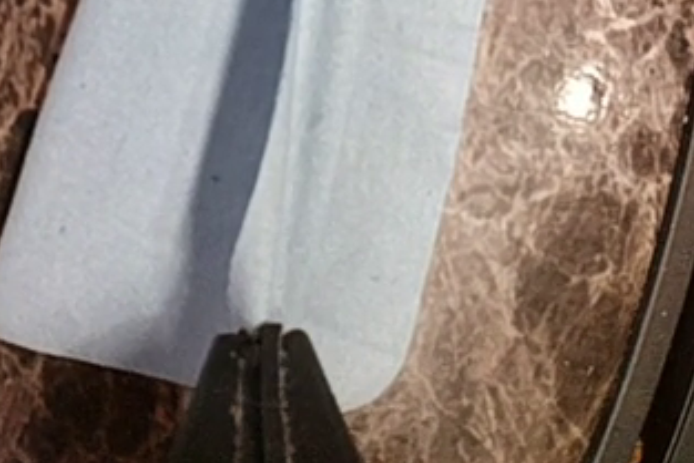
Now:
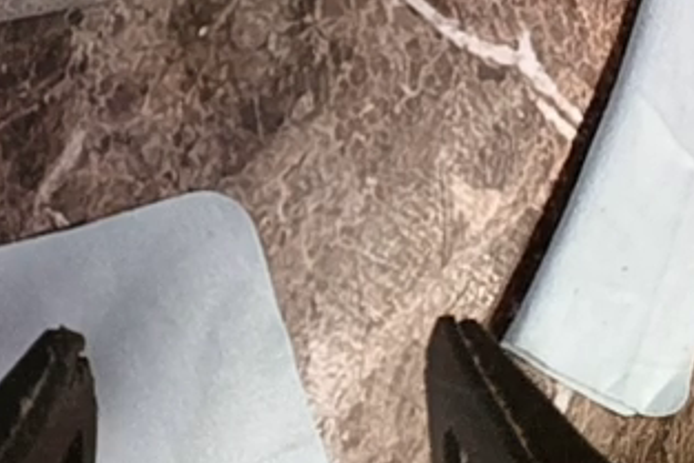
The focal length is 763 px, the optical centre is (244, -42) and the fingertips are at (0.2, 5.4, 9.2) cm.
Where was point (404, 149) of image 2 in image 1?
out of view
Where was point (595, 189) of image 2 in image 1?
[88, 46]
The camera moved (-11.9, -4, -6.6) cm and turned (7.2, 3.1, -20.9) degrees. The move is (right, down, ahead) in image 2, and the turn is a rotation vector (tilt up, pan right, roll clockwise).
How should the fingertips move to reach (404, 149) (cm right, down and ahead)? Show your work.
In image 1: out of view, so can't triangulate
Depth by eye ~ 17.0 cm
Right of the camera ~ 3.7 cm
Down from the camera ~ 4.4 cm
Offset = (right, down, depth) - fingertips = (3.7, 4.4, 17.0) - (0.2, 5.4, 9.2) = (3.5, -1.0, 7.8) cm
Is that point where the fingertips would close? no
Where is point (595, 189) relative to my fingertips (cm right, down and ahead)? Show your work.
In image 1: (88, 46)
Lens distortion: large, but it mostly cancels out here
Corrected for the turn = (88, 46) rotated by (-7.2, -3.1, 20.9) degrees = (3, 73)
Disparity in x = 3 - 595 = -592 px
Pixels from centre = 3 - 244 = -241 px
Depth = (focal length * move right - pixels from centre * move ahead) / disparity = (763 * (-11.9) - (-241) * (-6.6)) / (-592) = (-9079.7 - 1590.6) / (-592) = -10670.3 / (-592) = 18.0 cm
Right of the camera ~ 9.2 cm
Down from the camera ~ 6.1 cm
Offset = (right, down, depth) - fingertips = (9.2, 6.1, 18.0) - (0.2, 5.4, 9.2) = (9.0, 0.7, 8.8) cm
Is that point where the fingertips would close? no
